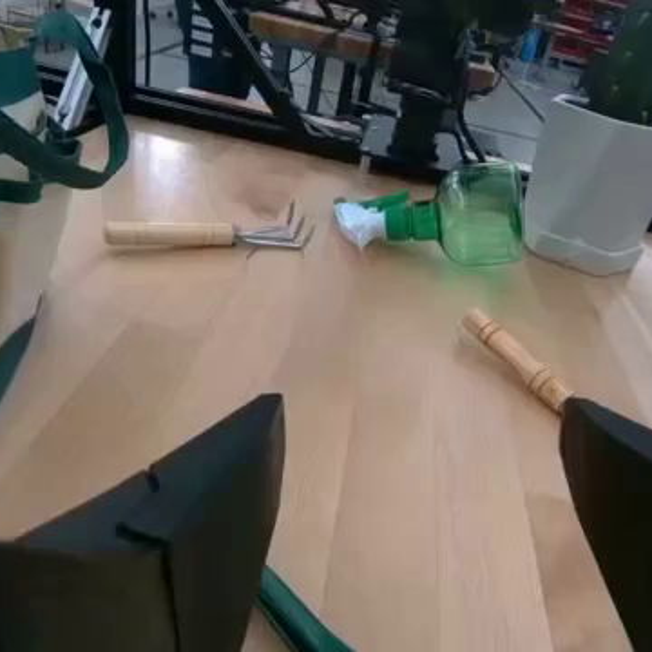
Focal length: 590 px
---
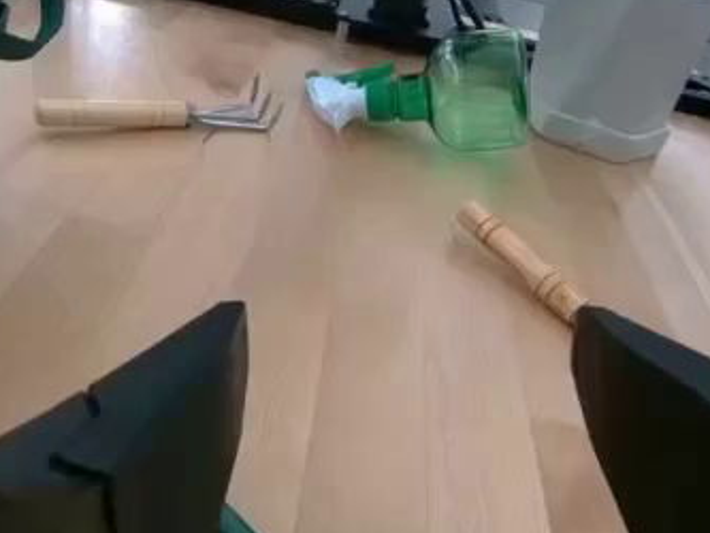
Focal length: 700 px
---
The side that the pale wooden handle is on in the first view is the left.
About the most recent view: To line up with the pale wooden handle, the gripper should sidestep left.
